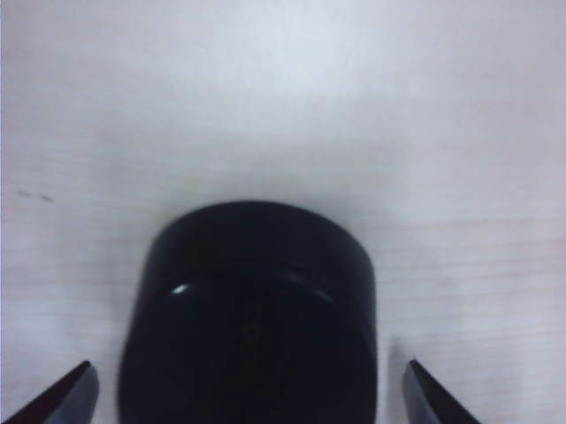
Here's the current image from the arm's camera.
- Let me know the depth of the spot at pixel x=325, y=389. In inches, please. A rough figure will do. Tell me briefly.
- Roughly 4 inches.
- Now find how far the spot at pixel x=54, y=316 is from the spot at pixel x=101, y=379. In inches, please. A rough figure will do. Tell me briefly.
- approx 1 inch
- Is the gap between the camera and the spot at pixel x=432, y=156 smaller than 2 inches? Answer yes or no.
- no
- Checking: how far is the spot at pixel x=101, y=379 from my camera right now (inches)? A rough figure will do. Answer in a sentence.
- I'd estimate 5 inches.
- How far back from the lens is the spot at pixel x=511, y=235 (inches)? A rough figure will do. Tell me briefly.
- Approximately 5 inches.
